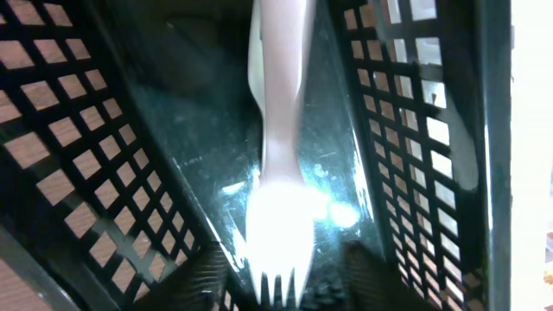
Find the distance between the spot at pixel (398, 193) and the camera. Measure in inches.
5.2 inches
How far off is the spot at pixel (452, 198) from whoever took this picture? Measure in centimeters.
9.4 centimeters
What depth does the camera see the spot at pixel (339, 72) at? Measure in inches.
5.4 inches
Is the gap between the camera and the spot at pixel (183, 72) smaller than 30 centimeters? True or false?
true
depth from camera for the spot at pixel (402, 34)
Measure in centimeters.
8.7 centimeters
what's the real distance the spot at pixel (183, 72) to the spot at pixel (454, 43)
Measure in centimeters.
10.8 centimeters
